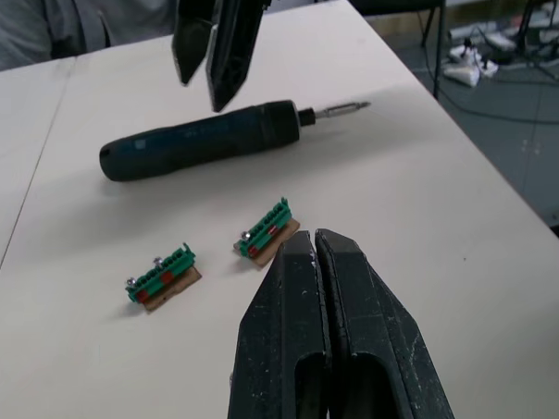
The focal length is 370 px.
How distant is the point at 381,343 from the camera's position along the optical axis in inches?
2.34

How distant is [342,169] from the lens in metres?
0.301

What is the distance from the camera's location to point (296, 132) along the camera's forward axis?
0.992ft

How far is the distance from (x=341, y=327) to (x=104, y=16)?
2.851 ft

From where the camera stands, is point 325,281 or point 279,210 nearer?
point 325,281

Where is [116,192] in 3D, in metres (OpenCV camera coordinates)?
(-0.145, -0.015, 0.324)

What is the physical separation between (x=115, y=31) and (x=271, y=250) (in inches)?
28.92

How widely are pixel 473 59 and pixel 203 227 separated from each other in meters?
1.457

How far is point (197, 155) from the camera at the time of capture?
30.5cm

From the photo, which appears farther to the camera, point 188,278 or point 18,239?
point 18,239

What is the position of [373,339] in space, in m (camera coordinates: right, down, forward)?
(0.016, 0.022, 0.060)

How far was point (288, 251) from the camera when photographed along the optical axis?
8.1cm

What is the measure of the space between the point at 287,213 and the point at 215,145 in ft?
0.322

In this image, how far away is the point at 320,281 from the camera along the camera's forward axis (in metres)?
0.073

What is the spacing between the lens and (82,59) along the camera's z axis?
0.564 meters

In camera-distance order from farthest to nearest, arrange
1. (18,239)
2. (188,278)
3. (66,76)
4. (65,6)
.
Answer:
1. (65,6)
2. (66,76)
3. (18,239)
4. (188,278)

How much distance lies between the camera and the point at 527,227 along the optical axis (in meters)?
0.240

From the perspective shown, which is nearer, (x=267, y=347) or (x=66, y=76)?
(x=267, y=347)

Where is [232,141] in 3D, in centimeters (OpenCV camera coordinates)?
(-3.8, -5.5, 30.1)

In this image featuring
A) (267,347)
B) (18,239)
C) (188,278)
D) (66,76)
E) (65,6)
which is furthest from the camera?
(65,6)

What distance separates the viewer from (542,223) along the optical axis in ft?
0.790

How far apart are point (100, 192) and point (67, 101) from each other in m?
0.220
